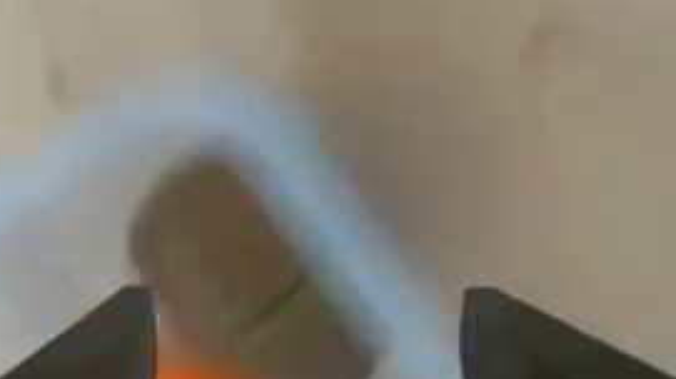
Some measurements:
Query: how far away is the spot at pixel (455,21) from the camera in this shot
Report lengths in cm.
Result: Depth: 19 centimetres.
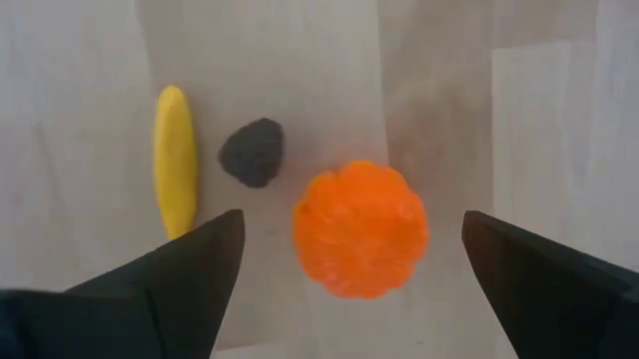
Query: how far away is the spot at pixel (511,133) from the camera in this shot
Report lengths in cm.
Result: Depth: 15 centimetres.
